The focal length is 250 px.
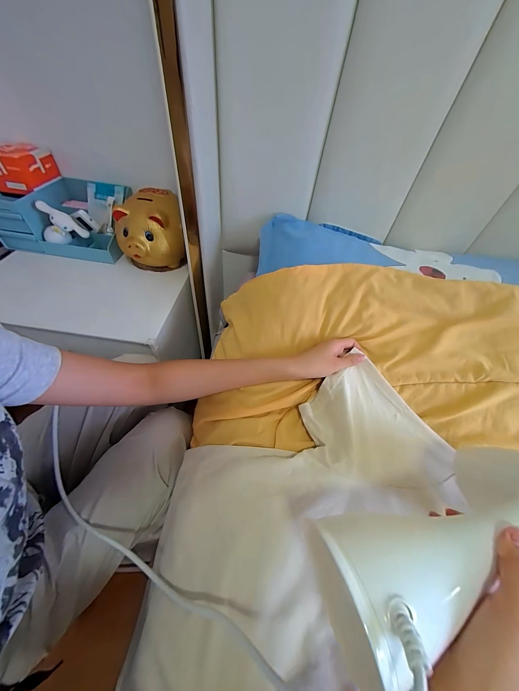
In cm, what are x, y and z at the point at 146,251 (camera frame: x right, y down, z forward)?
(-25.1, -20.8, 54.7)

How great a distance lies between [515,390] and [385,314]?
0.209m

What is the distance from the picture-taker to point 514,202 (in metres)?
0.534

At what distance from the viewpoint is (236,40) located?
0.450 m

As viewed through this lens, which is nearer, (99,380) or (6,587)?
(6,587)

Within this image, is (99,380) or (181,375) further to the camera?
(181,375)

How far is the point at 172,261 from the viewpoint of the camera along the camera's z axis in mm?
616

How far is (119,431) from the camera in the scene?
17.58 inches

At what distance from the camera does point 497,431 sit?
0.365 m

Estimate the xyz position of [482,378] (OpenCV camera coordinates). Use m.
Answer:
(0.338, 0.050, 0.374)

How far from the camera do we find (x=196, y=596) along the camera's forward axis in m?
0.268

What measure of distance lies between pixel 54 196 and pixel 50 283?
231mm

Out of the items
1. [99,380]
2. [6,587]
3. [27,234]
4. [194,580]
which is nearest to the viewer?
[6,587]

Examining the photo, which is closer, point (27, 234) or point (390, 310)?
point (390, 310)

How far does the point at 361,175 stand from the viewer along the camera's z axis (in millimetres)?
474

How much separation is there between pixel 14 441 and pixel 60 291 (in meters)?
0.537

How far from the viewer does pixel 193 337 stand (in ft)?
2.385

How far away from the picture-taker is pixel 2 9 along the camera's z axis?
459mm

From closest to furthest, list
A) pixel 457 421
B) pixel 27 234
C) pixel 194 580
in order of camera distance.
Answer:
pixel 194 580, pixel 457 421, pixel 27 234

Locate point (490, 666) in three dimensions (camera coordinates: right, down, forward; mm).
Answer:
(149, 207, 159)

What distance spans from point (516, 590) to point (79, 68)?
1006mm

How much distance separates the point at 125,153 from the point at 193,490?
2.743 feet

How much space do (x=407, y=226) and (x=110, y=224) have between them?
2.327 feet
